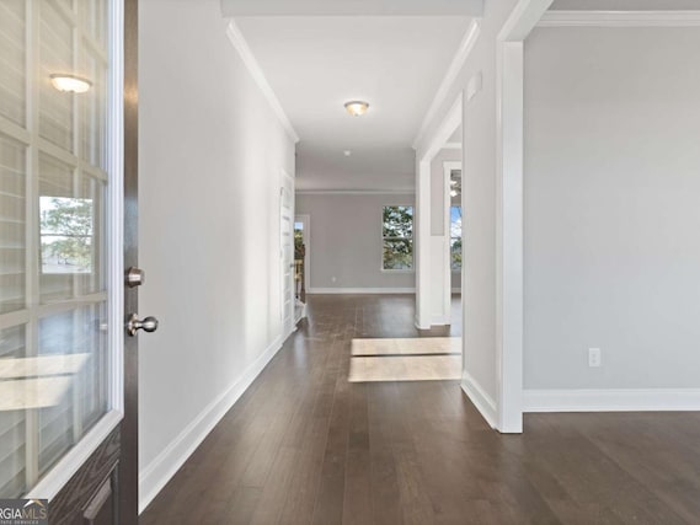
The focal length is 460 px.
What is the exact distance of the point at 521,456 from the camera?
7.46ft

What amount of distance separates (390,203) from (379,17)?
862cm

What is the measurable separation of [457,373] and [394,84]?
2635 millimetres

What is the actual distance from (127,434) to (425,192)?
5612mm

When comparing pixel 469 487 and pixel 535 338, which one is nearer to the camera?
pixel 469 487

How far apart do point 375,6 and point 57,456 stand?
2871mm

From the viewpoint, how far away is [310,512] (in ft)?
5.93

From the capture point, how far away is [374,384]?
3.60 meters

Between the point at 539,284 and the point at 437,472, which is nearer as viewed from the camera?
the point at 437,472

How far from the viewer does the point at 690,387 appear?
2.97m

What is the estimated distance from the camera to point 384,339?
548 cm

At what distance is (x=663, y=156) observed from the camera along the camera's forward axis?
2.95 metres

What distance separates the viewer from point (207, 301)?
2673 millimetres

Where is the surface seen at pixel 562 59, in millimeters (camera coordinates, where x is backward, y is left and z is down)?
(-2938, -1383, -1318)

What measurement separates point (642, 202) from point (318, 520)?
2.75 meters

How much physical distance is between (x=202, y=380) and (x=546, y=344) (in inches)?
84.2

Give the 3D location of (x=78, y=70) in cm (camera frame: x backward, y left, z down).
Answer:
(-92, 53, -38)

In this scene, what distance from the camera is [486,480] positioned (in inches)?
80.5

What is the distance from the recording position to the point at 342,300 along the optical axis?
32.3 ft

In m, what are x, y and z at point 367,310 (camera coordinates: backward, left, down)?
(-8.18, -0.31, 0.86)

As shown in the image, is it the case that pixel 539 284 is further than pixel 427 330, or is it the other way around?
pixel 427 330

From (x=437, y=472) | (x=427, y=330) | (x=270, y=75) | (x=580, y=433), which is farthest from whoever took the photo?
(x=427, y=330)

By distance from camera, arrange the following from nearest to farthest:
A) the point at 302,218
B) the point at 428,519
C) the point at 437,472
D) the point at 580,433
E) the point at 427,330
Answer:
the point at 428,519
the point at 437,472
the point at 580,433
the point at 427,330
the point at 302,218
